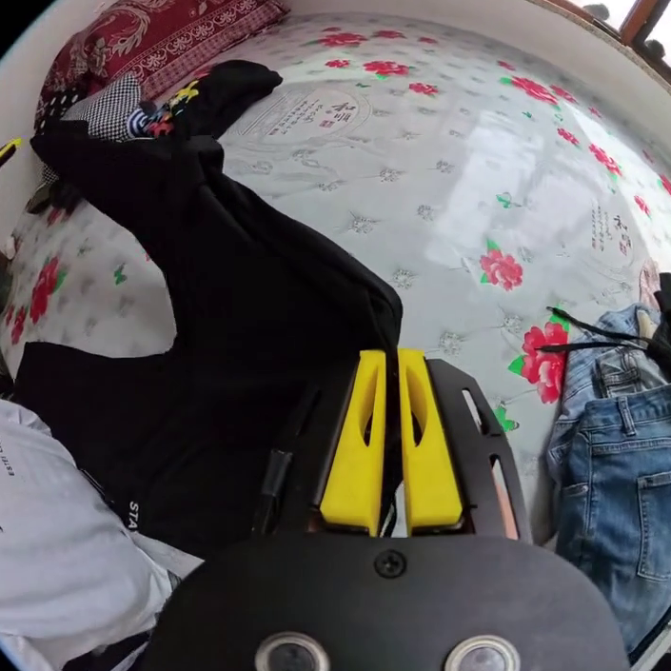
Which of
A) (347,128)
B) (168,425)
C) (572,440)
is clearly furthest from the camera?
(347,128)

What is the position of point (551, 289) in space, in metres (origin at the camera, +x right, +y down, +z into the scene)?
(0.492, -0.118, 0.482)

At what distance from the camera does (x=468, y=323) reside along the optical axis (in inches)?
18.96

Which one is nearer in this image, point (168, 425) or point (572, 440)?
point (572, 440)

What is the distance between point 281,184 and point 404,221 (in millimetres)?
326

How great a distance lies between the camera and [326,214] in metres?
0.58

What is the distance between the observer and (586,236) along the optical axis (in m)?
0.51

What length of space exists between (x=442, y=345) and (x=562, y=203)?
615mm

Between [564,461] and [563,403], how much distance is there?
4.73 inches

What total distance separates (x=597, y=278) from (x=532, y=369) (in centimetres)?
37.1

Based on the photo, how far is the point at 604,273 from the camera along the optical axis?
1.572 ft

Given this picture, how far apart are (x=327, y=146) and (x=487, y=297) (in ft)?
1.91

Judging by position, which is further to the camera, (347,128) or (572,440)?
(347,128)

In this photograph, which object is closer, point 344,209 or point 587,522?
point 587,522

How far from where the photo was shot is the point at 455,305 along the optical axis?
1.619ft

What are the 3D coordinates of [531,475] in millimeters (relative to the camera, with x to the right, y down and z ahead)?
(383, 276, 387)

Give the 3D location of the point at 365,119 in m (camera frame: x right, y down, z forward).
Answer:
(0.061, -0.662, 0.670)

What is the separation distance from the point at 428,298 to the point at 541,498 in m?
0.48

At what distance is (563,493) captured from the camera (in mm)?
306

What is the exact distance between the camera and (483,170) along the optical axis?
582 millimetres

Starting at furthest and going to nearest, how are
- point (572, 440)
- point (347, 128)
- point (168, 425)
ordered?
point (347, 128)
point (168, 425)
point (572, 440)

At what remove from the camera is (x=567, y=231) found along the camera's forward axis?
51.8cm

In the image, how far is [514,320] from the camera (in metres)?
0.47
